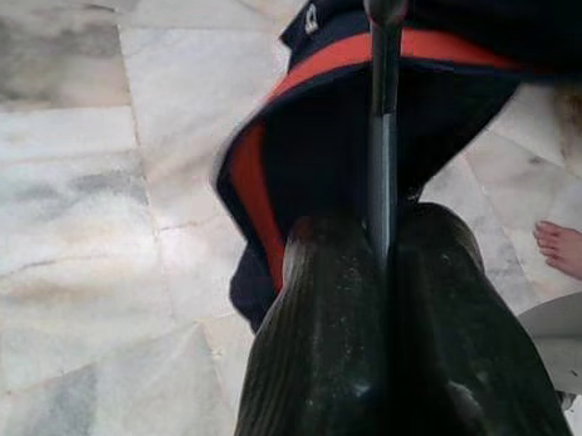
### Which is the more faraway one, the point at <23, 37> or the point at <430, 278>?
point at <23, 37>

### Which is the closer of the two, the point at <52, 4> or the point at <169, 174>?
point at <169, 174>

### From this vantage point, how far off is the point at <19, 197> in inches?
38.1

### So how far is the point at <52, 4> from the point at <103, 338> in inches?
30.9

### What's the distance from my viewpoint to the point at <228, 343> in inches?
34.1

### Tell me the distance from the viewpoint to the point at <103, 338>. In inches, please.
34.0

